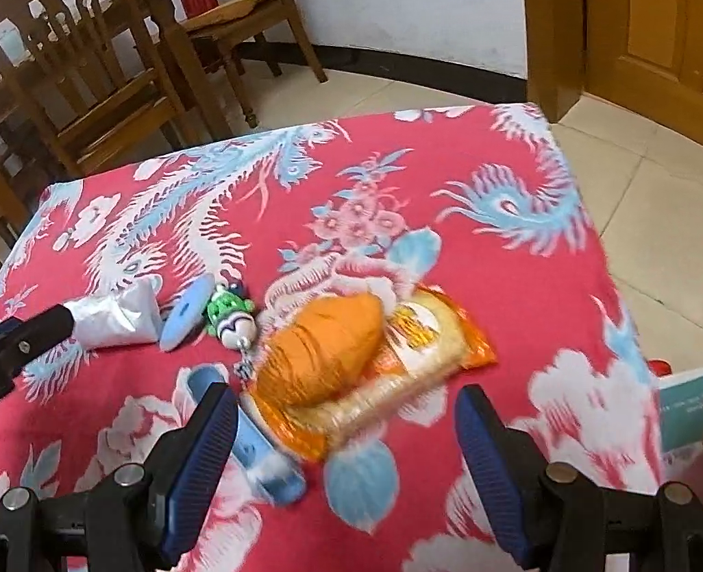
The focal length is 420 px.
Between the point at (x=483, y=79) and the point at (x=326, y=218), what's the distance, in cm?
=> Straight line: 125.9 cm.
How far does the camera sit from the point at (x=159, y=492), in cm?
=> 7.0 cm from the camera.
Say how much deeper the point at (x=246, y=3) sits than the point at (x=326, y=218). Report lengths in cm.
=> Around 106.8 cm, I think.
